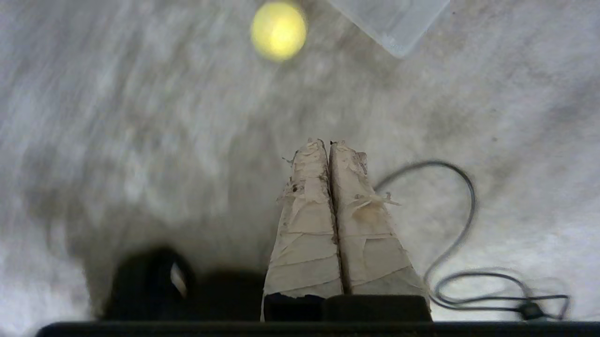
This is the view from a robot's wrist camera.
Measured from the camera, the surface at <269, 120> is 45.7 cm away.
The depth of the box at <394, 23> is 40.2 cm.
The distance between the lens and the carpet at <141, 141> is 46.9 cm.
